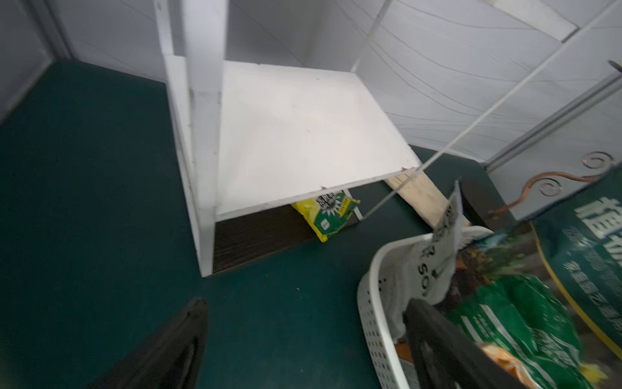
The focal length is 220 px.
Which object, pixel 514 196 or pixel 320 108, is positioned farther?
pixel 514 196

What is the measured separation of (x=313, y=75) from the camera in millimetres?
324

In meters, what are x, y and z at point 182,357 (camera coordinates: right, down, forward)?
(-0.045, 0.056, 0.077)

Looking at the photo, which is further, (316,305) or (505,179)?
(505,179)

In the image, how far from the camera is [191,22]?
6.7 centimetres

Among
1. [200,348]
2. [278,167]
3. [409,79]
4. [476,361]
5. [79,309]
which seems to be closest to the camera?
[476,361]

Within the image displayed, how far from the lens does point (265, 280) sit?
12.54 inches

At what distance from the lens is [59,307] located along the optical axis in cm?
23.5

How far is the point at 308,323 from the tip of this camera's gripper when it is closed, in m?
0.25

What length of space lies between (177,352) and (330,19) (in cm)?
48.3

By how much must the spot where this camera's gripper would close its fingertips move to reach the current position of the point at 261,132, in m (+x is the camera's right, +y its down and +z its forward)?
(-0.049, -0.106, 0.134)

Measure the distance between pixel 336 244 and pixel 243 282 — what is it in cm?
16.6

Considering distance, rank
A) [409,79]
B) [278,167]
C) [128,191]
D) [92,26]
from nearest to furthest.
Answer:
[278,167]
[128,191]
[92,26]
[409,79]

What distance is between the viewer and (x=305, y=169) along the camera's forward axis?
0.23 metres

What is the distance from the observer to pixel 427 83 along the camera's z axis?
528mm

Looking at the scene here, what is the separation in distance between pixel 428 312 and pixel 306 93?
0.27 m

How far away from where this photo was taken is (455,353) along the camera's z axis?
0.226 feet

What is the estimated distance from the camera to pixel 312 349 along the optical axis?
0.29m

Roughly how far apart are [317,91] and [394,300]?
0.936 feet

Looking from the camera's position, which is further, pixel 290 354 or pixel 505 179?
pixel 505 179

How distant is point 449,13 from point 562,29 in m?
0.35

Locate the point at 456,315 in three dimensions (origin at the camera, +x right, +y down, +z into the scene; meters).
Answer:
(0.197, 0.157, 0.288)

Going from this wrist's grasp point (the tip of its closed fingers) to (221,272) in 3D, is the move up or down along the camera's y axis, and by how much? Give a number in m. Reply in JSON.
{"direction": "down", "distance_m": 0.058}

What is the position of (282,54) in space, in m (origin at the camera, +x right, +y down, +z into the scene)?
(-0.052, -0.259, 0.448)

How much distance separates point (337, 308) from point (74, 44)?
2.097 ft

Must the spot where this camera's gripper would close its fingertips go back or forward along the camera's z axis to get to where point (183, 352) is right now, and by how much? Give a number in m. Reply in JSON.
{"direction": "back", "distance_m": 0.018}

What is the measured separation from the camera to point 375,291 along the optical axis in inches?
10.92
